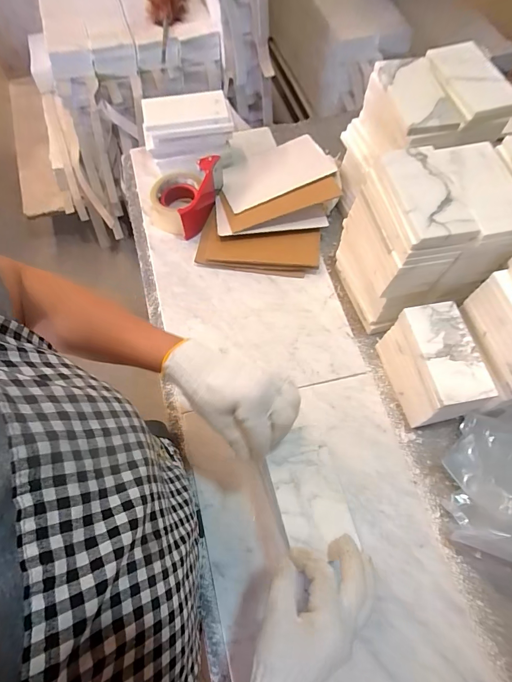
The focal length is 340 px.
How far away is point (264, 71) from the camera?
1.47m

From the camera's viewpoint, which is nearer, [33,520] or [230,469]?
[33,520]

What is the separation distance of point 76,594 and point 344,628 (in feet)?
0.75

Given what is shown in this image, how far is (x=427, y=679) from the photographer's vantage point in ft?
1.11

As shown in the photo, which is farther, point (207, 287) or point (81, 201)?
point (81, 201)

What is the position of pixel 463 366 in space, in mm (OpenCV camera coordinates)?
(275, 43, 475)

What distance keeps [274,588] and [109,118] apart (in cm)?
170.4

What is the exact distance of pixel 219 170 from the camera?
0.80 m

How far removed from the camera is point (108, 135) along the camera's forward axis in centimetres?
157.2

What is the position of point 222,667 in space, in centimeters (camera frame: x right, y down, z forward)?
(-4.1, 40.1, 33.6)

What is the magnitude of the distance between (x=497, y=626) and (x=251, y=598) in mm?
319

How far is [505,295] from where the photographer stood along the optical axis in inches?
18.45

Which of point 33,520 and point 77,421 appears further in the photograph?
point 77,421

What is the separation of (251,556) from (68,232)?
177.9cm

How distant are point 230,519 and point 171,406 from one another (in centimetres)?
19.6

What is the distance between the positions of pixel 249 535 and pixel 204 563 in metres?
0.07

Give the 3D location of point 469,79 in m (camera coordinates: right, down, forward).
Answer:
(0.317, -0.373, 0.637)

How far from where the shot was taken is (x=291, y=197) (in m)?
0.69

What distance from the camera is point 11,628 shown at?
0.12 meters

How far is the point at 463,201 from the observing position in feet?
1.59

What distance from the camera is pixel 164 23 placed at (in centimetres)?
152.2

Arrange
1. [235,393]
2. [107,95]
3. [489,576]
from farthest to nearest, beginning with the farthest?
1. [107,95]
2. [489,576]
3. [235,393]

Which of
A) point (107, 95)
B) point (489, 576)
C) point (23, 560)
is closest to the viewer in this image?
point (23, 560)
